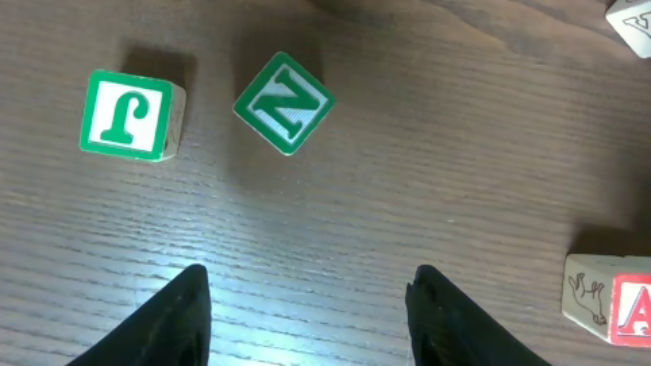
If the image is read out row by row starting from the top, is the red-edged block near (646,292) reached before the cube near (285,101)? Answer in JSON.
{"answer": "no"}
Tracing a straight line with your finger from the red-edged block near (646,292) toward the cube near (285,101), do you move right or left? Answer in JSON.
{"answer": "left"}
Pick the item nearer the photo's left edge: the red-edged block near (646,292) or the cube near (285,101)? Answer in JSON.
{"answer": "the cube"}
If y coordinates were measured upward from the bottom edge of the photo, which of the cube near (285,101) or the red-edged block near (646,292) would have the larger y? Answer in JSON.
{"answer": "the cube"}
